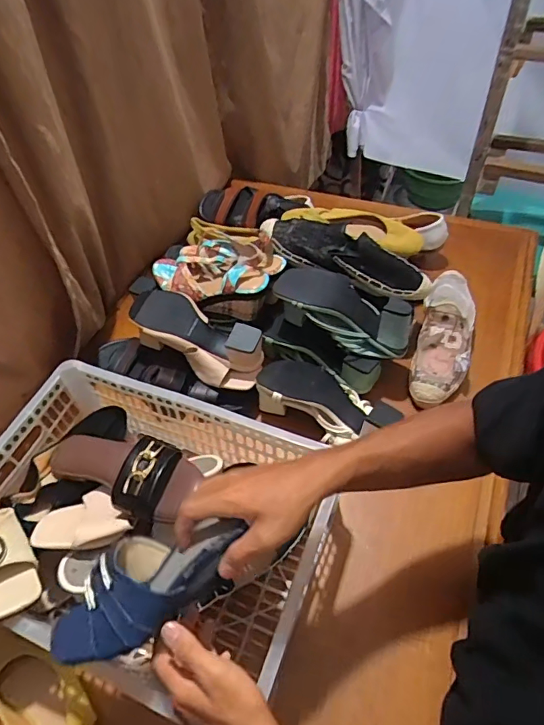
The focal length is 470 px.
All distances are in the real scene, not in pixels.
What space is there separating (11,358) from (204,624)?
0.475 meters

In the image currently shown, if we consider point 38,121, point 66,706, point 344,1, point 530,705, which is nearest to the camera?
point 530,705

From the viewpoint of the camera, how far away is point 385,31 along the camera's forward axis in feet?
3.231

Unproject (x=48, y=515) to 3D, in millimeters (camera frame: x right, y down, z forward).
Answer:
(-282, 192, 586)

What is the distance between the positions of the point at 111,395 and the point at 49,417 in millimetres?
92

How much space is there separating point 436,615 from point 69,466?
51.5cm

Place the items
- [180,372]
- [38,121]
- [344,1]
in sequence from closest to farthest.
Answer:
[38,121], [180,372], [344,1]

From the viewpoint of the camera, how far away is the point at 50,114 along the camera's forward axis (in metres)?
0.616

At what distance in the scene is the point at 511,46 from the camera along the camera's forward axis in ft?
2.918

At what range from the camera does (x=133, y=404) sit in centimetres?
70.8

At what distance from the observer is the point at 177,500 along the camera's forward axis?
1.835 feet

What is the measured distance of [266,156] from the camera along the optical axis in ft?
3.898

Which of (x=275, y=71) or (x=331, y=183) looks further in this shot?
(x=331, y=183)

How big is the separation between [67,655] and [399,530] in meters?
0.426

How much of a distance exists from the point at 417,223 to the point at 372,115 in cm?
41.3

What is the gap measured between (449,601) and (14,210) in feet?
2.507

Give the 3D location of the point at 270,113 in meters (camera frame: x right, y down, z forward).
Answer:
(-0.004, -0.551, 1.029)

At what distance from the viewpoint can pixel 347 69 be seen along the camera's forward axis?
1.120 metres

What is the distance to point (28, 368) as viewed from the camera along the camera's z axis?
76.2 cm

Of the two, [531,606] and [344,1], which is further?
[344,1]

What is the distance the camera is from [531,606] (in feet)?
1.006

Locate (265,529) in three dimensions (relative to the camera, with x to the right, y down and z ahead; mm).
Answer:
(-6, 145, 405)
